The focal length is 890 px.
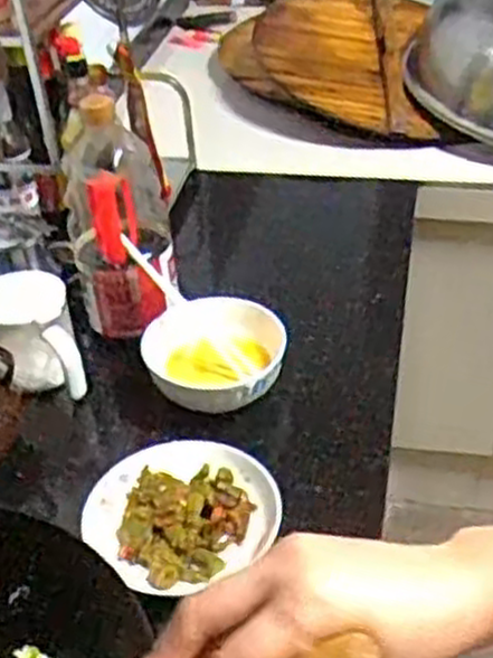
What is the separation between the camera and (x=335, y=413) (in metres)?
0.99

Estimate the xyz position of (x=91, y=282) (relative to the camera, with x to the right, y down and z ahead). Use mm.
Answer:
(-175, -53, 1014)

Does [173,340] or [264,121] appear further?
[264,121]

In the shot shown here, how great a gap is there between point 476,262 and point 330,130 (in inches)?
12.68

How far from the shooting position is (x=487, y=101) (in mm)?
1367

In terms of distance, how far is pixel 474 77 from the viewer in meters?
1.37

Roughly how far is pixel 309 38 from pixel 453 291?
0.51 m

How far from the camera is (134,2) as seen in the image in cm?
127.8

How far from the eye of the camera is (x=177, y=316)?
0.98m

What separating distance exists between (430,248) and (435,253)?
1.1cm

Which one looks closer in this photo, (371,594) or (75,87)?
(371,594)

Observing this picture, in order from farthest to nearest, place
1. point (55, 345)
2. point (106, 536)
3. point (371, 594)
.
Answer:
point (55, 345) → point (106, 536) → point (371, 594)

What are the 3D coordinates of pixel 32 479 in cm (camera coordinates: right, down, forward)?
(-22.2, 15.7, 93.6)

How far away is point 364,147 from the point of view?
1.41 meters

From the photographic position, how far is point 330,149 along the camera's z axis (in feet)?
4.71

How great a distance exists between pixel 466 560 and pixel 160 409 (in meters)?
0.73

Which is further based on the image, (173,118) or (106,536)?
(173,118)

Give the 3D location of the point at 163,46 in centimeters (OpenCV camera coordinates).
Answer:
(-16.8, -57.8, 182.9)

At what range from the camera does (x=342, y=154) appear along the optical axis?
142.0 centimetres

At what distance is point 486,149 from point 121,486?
0.83 metres

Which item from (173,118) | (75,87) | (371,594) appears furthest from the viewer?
(173,118)

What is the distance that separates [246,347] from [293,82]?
645 mm

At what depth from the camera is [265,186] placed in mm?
1421
